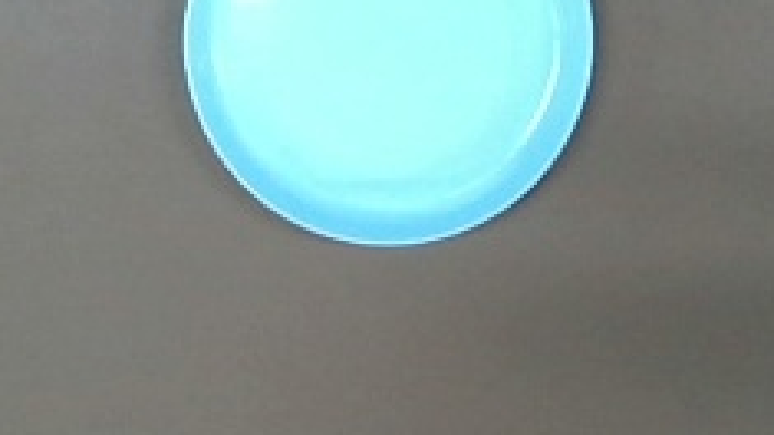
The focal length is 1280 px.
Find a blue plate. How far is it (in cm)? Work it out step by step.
Location: (390, 8)
Edge pixels: (186, 41), (591, 41)
Size in pixels = 591 - 186 = 405 px
Real size: about 18.6 cm
Distance = focal length * real size / size in pixels = 1280 * 18.6 / 405 = 58.8 cm
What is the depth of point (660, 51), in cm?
60.1
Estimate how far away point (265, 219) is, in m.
0.605
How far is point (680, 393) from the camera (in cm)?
61.2
